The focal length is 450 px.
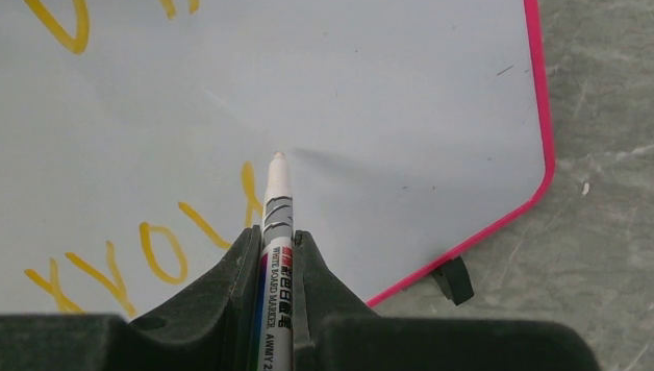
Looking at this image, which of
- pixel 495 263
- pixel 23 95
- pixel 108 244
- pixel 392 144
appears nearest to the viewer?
pixel 23 95

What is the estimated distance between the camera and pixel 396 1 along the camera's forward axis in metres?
0.183

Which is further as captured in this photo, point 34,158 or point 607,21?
point 607,21

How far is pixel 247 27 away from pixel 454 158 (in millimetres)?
128

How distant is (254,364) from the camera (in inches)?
3.67

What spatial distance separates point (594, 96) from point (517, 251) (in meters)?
0.118

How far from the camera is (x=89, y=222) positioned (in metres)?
0.185

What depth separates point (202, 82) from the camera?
17.2cm

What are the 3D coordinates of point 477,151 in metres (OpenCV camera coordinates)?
(0.078, -0.018, 0.242)

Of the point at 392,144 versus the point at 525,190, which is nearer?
the point at 392,144

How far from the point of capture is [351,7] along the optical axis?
0.584 feet

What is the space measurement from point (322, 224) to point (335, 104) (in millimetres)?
64

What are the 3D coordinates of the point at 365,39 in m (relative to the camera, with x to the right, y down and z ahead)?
(0.015, -0.060, 0.187)

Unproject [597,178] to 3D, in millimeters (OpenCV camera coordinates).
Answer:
(175, -4, 304)

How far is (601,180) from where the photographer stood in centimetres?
30.4

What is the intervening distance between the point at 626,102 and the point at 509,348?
341 mm

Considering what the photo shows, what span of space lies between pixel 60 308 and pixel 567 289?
28.9 cm

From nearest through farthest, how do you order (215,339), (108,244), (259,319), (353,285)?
1. (215,339)
2. (259,319)
3. (108,244)
4. (353,285)

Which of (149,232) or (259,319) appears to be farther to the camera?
(149,232)

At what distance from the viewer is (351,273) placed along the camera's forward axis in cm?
25.5

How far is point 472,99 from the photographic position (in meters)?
0.223

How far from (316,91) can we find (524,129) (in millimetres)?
122

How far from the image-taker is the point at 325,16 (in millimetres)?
176
